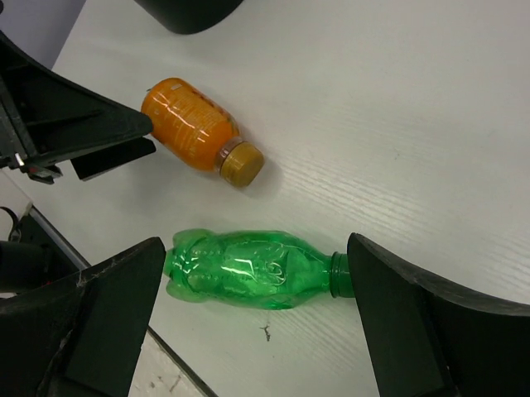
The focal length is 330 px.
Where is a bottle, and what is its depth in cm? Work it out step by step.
Position in the image: (271, 270)
Edge pixels: (258, 307), (260, 231)
Apparent span = √((260 - 258)² + (307 - 231)²) = 76 px
True span ≈ 5.7 cm
Depth = focal length × true span / apparent span = 330 × 5.7 / 76 = 24.8 cm
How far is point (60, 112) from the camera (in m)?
0.225
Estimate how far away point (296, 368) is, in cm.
25.5
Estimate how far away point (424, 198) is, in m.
0.240
